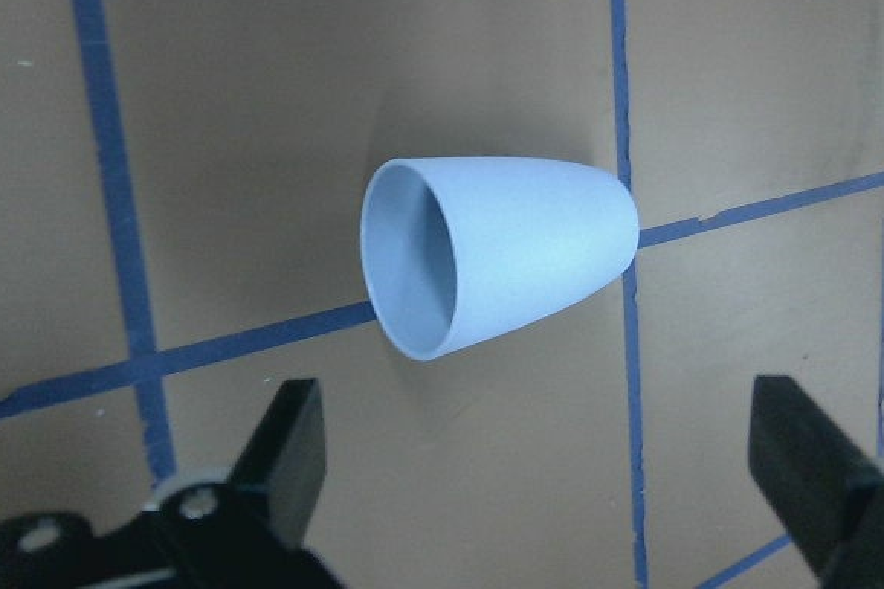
Find how much the cup is above or below the end effector axis, per the wrist camera. (Unit: centimetres) A rough figure will do.
Up: 1 cm
The cup — depth?
1: 54 cm
2: 25 cm
2
On which side, left or right, of the fingers is the cup?
1: left
2: right
1
